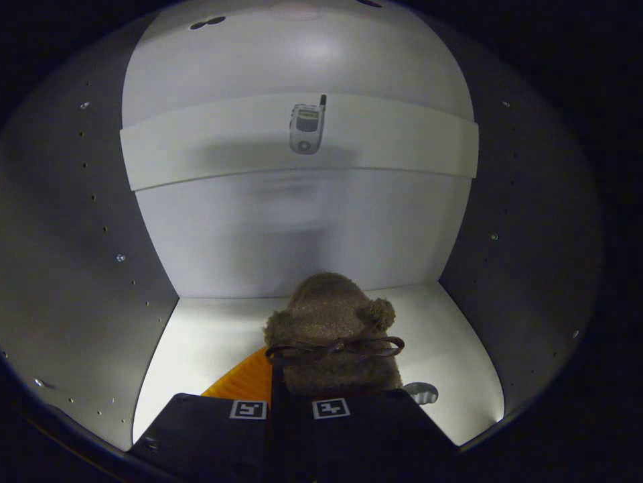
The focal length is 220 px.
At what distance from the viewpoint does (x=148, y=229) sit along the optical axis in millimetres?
163

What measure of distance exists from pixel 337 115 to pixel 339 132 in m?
0.016

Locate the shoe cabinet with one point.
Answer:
(70, 267)

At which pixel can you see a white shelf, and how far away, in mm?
(231, 151), 141 mm

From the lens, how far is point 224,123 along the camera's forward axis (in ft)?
0.418

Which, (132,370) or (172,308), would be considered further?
(172,308)

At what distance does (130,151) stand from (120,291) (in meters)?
0.139

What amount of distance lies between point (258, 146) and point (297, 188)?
49 millimetres

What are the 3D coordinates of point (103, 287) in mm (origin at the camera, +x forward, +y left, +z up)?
(99, 161, -38)

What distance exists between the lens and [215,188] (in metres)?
0.155

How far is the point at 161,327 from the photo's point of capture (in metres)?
0.173

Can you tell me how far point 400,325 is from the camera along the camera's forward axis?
209mm

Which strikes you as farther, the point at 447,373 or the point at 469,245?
the point at 469,245

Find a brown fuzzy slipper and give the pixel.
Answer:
(333,329)

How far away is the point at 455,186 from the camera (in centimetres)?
18.8

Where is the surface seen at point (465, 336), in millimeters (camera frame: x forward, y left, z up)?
(183, -166, -115)

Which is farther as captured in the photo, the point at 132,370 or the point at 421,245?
the point at 421,245

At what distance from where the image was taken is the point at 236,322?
0.206 meters

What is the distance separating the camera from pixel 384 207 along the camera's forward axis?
0.191 meters

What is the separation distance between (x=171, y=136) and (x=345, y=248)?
19.1 cm
